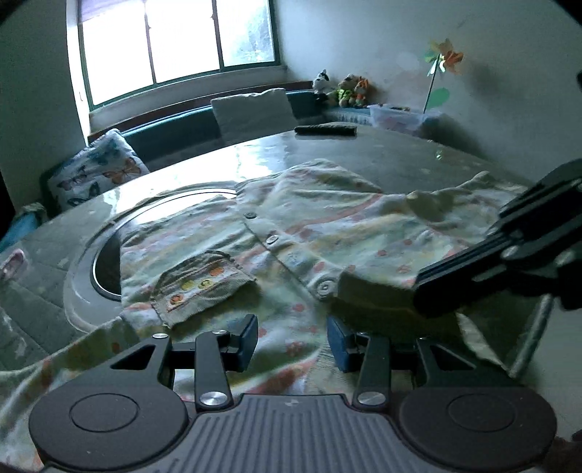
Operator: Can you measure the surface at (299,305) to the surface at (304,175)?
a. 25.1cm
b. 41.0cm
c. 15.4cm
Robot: a. 25.1cm
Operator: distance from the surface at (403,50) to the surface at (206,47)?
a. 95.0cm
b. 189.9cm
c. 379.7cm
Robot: b. 189.9cm
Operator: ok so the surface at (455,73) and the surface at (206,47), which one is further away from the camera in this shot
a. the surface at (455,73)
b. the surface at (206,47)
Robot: b. the surface at (206,47)
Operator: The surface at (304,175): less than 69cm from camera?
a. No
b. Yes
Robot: b. Yes
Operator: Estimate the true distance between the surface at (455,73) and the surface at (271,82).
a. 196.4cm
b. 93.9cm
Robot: a. 196.4cm
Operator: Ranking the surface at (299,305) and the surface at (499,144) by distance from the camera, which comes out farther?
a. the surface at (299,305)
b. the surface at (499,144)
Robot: b. the surface at (499,144)
